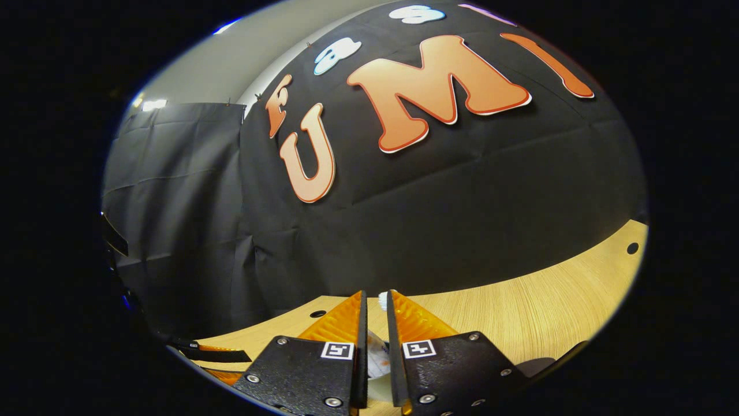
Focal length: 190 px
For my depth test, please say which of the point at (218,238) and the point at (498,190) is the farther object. the point at (218,238)
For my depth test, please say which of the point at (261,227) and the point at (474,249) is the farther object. the point at (261,227)
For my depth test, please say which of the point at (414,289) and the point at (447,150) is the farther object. the point at (414,289)
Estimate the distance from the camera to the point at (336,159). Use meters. 0.463 m
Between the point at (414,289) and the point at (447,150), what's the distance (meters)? 0.359 m
